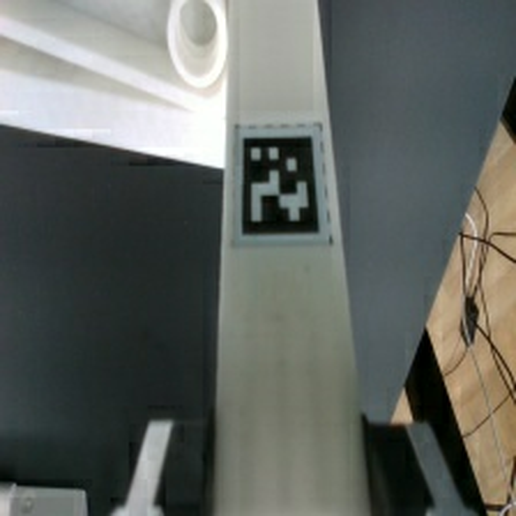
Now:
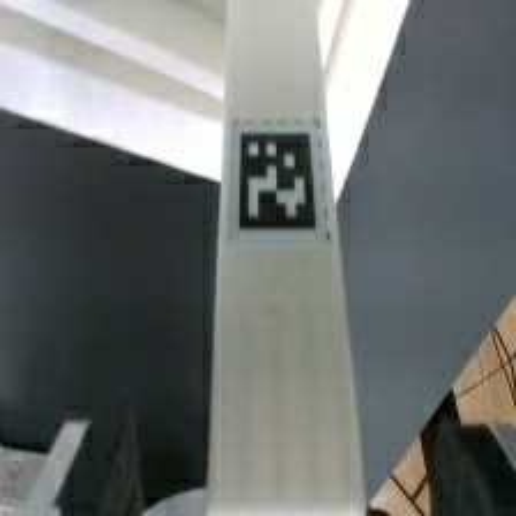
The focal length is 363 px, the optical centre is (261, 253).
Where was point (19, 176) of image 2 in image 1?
[26, 202]
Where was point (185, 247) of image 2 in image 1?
[164, 243]
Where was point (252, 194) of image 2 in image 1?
moved
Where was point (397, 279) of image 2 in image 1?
[346, 240]
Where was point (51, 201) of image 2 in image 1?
[53, 220]
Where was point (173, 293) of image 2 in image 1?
[158, 291]
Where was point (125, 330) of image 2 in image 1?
[119, 337]
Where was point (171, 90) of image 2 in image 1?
[137, 89]
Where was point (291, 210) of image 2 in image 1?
moved
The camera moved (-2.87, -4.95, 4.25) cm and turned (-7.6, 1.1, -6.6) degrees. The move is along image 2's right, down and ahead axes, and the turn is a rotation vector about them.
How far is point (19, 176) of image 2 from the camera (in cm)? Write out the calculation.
Match in image 1: (26, 202)
Lens distortion: small, but non-square pixels can throw off triangulation
Estimated depth ≈ 21.0 cm
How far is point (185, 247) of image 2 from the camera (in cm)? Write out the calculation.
Match in image 1: (164, 243)
Lens distortion: small
With the camera's turn undone = (164, 243) rotated by (7.6, -1.1, 6.6) degrees = (160, 182)
Shift in y = 182 - 247 = -65 px
Pixels from centre = 182 - 253 = -71 px
Depth = (focal length · move down - pixels from centre · move ahead) / shift = (363 · (-4.95) - (-71) · 4.25) / (-65) = (-1796.85 - (-301.75)) / (-65) = -1495.1 / (-65) = 23.0 cm
